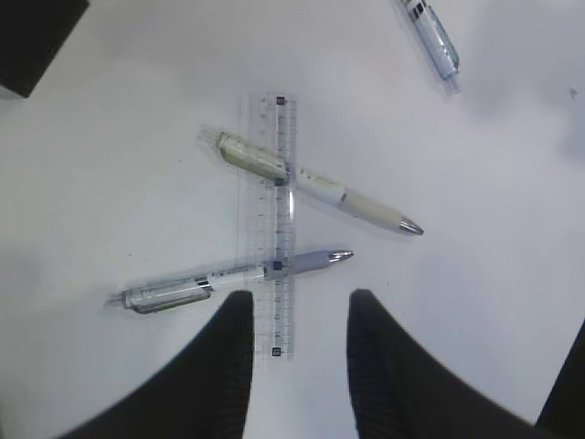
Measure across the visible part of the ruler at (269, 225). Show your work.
True size ≈ 3.4 cm
Endpoints: (238, 225), (293, 226)
Apparent size = √((293 − 238)² + (226 − 225)²) = 55 px
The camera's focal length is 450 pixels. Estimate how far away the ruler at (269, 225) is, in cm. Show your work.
Distance = focal length × true size / apparent size = 450 × 3.4 / 55 = 27.8 cm
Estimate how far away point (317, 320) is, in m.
0.276
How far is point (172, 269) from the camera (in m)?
0.273
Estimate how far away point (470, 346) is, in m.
0.281
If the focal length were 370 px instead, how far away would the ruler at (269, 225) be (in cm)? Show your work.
Distance = focal length × true size / apparent size = 370 × 3.4 / 55 = 22.9 cm
